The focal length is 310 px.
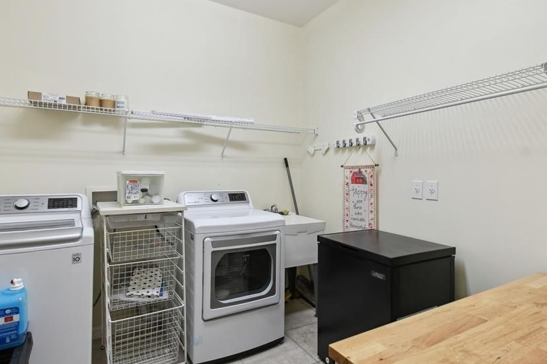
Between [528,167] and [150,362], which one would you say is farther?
[150,362]

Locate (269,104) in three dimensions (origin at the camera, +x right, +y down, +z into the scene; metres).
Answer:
(-0.05, -0.81, 3.21)

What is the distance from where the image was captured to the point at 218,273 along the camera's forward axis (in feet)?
6.74

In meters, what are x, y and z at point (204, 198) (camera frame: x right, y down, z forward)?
(-0.58, 0.13, 2.56)

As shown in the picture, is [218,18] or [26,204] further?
[218,18]

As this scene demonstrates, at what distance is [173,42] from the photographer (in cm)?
269

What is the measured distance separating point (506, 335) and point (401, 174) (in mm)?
1465

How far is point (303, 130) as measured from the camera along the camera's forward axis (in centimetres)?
308

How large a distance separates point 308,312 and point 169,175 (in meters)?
1.78

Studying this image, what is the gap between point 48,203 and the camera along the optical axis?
1.99 metres

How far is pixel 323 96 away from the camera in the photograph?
3054 millimetres

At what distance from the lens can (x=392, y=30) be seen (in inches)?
91.4

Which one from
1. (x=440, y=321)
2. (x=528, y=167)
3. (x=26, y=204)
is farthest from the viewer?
(x=26, y=204)

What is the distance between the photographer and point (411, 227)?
2141 mm

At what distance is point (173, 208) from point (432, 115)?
1783 mm

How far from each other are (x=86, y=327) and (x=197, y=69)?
2.17 meters

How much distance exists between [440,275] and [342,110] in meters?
1.65

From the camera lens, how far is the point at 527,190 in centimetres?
157

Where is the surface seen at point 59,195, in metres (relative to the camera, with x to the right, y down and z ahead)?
(-1.42, 0.09, 2.05)

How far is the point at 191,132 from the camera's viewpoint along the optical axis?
2762 mm

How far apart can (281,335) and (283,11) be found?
2956 millimetres

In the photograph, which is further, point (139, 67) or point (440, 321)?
point (139, 67)

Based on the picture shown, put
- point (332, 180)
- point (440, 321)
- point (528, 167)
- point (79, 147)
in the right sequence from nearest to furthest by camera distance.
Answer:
point (440, 321), point (528, 167), point (79, 147), point (332, 180)
